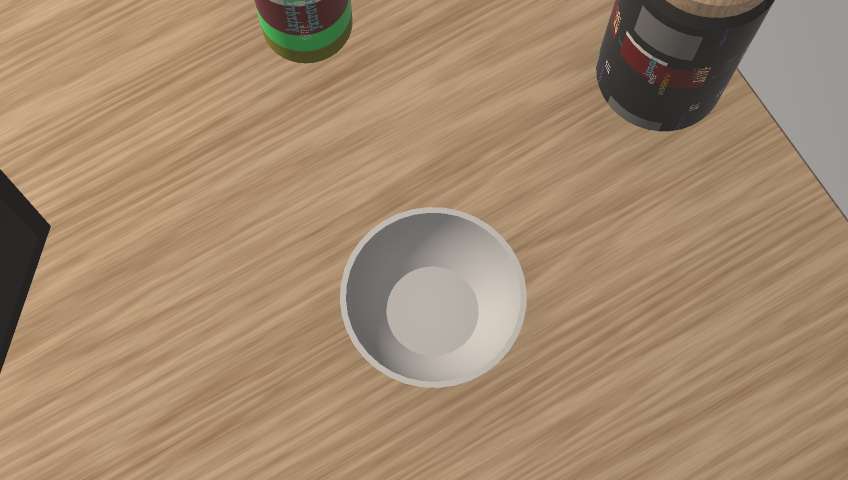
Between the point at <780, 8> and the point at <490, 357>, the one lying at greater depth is the point at <780, 8>.
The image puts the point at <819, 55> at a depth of 144 centimeters.
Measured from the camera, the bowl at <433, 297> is 65 centimeters away.
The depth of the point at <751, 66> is 143 centimeters.
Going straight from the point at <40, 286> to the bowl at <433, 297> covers 20 centimeters.
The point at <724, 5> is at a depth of 54 centimeters.
